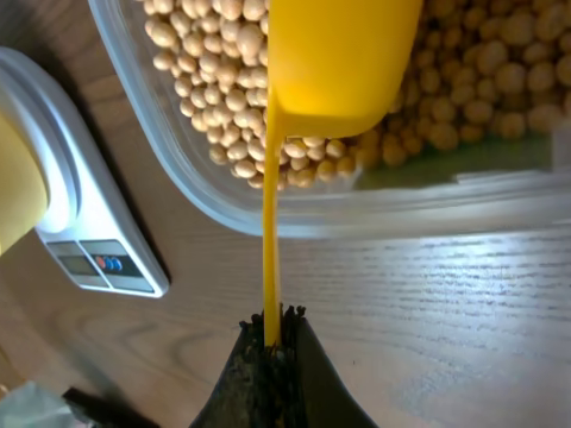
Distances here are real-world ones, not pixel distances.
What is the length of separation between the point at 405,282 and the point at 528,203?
0.120 m

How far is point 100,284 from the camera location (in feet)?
1.181

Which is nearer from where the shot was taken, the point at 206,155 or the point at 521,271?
the point at 206,155

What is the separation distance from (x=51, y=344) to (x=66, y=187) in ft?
1.601

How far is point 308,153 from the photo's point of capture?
12.3 cm

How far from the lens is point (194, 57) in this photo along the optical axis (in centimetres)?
12.1

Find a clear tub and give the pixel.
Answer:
(387, 203)

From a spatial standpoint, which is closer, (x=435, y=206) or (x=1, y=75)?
(x=435, y=206)

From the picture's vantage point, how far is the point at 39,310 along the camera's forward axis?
22.42 inches

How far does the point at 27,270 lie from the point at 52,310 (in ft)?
0.225

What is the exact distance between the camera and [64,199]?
0.894ft

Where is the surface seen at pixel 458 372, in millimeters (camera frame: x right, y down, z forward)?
(90, 83, 206)

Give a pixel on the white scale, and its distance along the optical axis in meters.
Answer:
[83, 226], 0.304 meters

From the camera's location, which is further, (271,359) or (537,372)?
(537,372)

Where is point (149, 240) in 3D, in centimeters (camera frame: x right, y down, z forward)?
(-11.0, 2.2, 30.5)

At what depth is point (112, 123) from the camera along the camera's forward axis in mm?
259

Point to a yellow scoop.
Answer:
(333, 65)

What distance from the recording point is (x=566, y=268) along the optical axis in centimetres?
15.5

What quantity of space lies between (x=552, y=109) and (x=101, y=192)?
0.862 feet

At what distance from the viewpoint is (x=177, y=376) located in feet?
1.317
